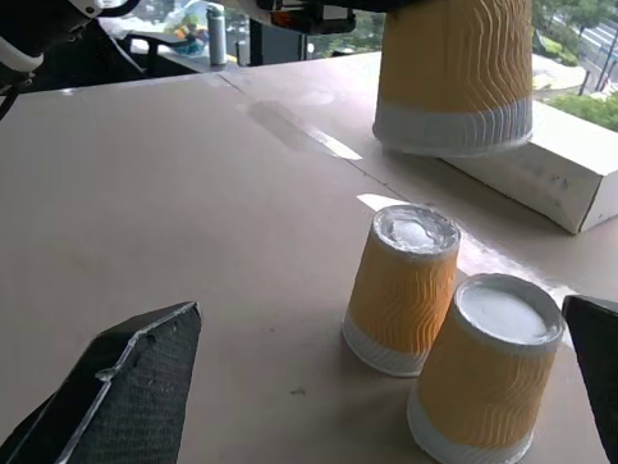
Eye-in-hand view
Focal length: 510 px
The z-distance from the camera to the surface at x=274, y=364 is 12in.
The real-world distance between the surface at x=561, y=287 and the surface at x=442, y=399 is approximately 7in.
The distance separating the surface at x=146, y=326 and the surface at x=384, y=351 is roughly 9in.
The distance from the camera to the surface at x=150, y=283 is 14in.
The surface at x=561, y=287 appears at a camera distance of 15in.
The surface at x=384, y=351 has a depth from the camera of 12in.
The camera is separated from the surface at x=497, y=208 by 19in.
